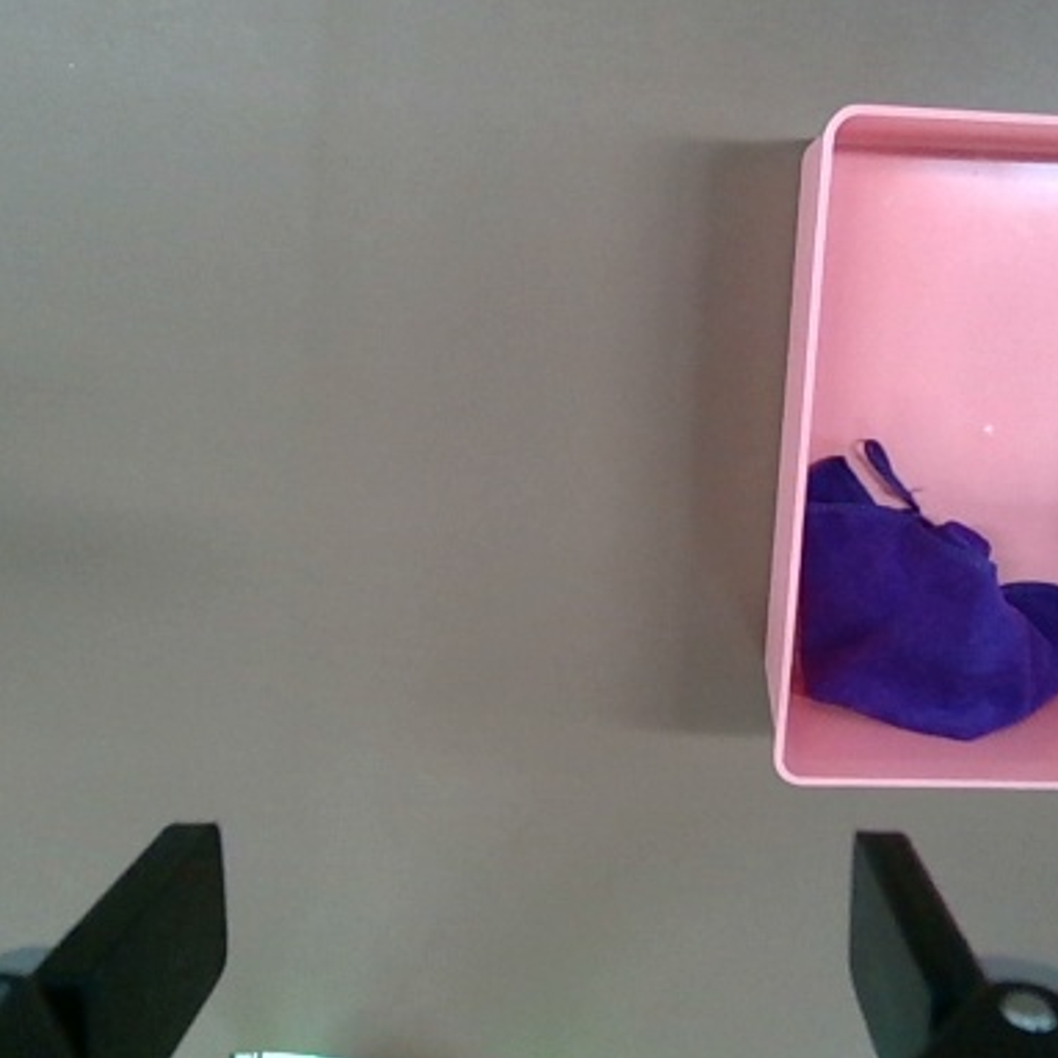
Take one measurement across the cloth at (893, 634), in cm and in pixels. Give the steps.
True span ≈ 12.0 cm
Edges: (837, 706), (973, 532)
Span in the image = √((973 - 837)² + (706 - 532)²) = 221 px
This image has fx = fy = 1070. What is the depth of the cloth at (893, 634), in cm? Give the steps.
Depth = focal length × true span / span in the image = 1070 × 12.0 / 221 = 58.1 cm
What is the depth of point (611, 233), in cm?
55.8
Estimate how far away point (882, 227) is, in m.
0.56
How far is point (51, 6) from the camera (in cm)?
52.4
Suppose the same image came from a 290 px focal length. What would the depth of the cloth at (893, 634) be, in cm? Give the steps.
Depth = focal length × true span / span in the image = 290 × 12.0 / 221 = 15.7 cm
